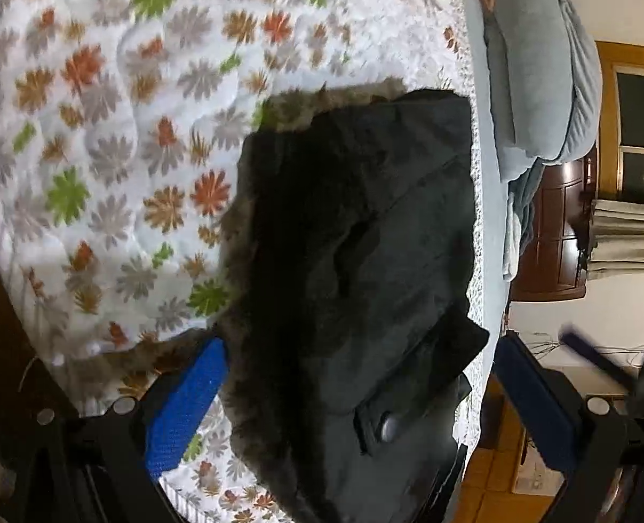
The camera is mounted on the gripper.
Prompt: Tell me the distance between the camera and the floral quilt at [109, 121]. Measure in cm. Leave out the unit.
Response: 7.1

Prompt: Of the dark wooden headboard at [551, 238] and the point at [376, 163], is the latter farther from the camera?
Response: No.

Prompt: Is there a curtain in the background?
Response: Yes, there is one.

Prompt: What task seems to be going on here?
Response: The gripper seems to be handling or folding a dark garment on a bed.

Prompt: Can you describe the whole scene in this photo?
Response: A sideways view shows a dark garment lying on a pale bed cover printed with colourful leaves or flowers. Two gripper fingers reach in from the bottom and the right. Grey-blue bedding, a dark wooden piece of furniture, a window and a curtain are in the background.

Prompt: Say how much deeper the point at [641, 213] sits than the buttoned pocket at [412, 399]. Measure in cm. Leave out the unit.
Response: 111.0

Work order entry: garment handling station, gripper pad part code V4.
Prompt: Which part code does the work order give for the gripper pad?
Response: The work order gives the part code V4.

